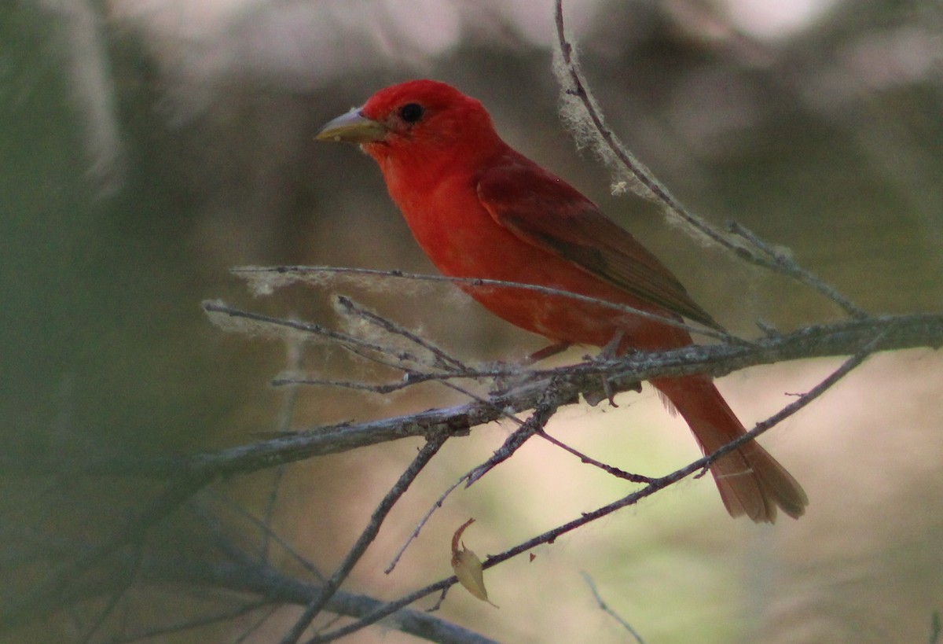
- Report the longest visible dimension of the summer tanager. I need it in centimetres.
= 17.9
